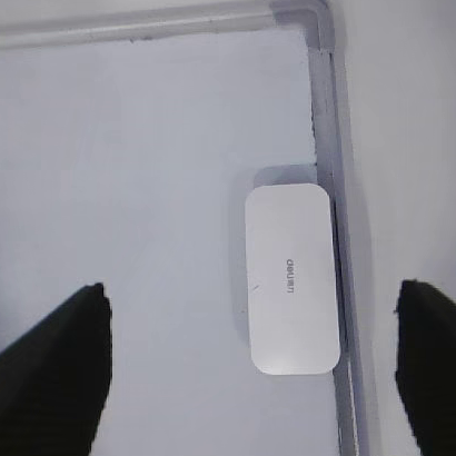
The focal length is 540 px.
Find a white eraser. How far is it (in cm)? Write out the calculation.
Location: (293, 309)
Endpoints: (285, 185), (296, 373)
Size in the image = sqrt((296 - 285)^2 + (373 - 185)^2) = 188 px
Actual size: about 13.5 cm
Distance = focal length * actual size / size in the image = 540 * 13.5 / 188 = 38.8 cm
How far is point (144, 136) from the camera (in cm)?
45.5
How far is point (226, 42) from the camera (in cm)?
46.5
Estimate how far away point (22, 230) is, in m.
0.449
